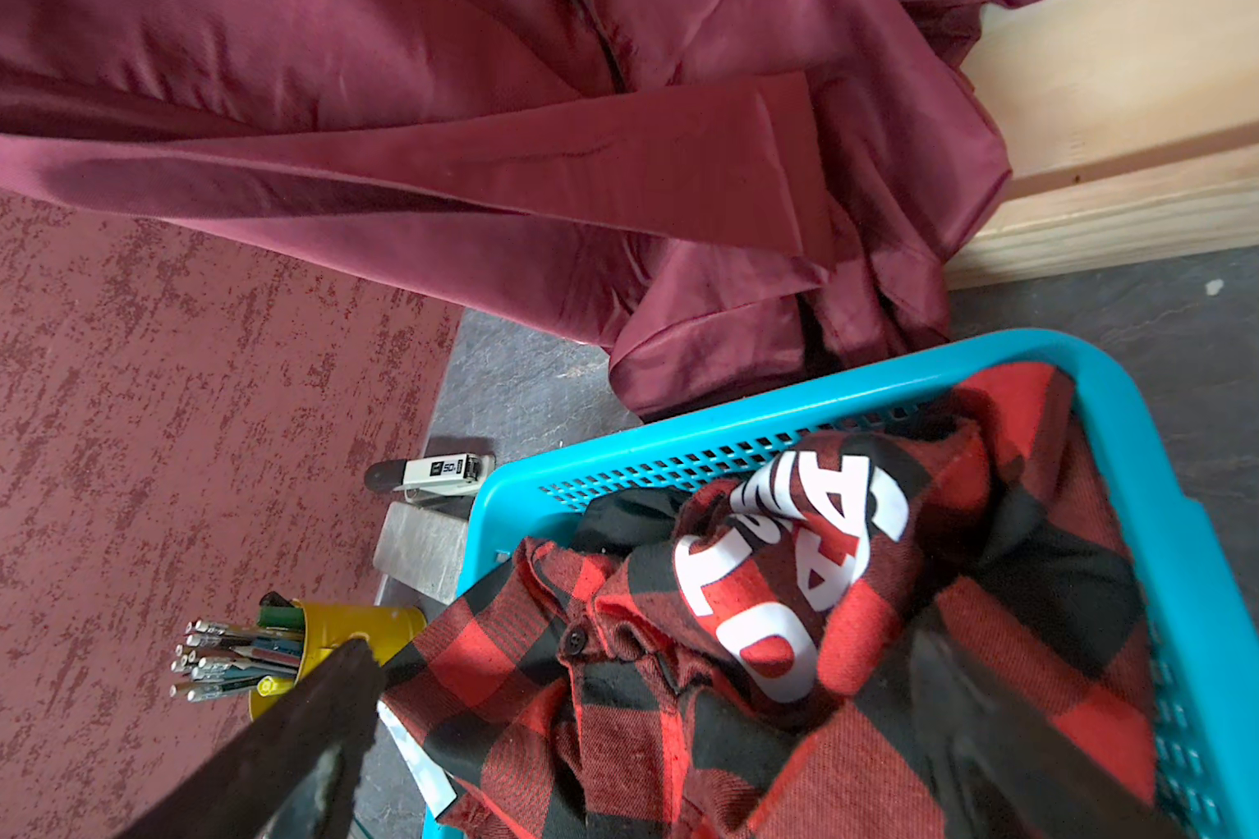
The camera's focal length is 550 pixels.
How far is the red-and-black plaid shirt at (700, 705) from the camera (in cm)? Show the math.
True span ~ 29.9 cm
Opposite edges: (458, 784), (1130, 565)
Span in the image = sqrt((1130 - 458)**2 + (784 - 565)**2) = 707 px
Distance from the camera = focal length * true span / span in the image = 550 * 29.9 / 707 = 23.3 cm
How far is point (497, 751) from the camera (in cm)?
27.2
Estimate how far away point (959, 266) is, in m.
0.30
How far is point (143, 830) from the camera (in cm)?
5.9
